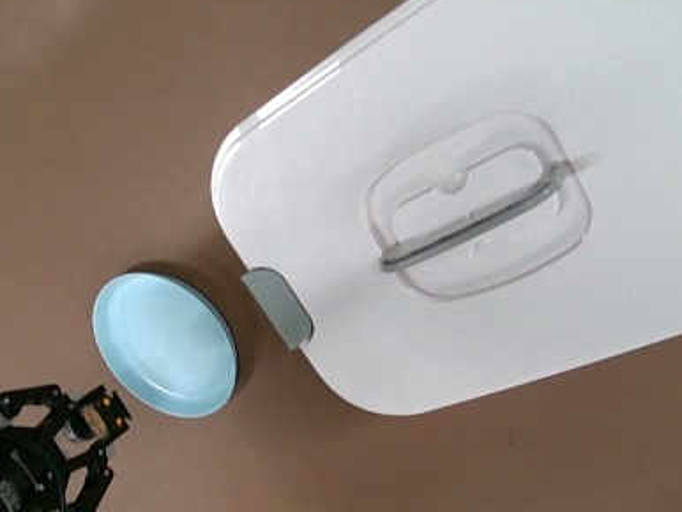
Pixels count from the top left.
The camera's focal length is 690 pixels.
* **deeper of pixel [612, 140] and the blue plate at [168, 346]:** blue plate at [168, 346]
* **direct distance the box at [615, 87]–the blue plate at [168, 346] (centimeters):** 56
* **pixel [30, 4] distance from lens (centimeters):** 65
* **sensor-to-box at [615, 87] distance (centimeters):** 36
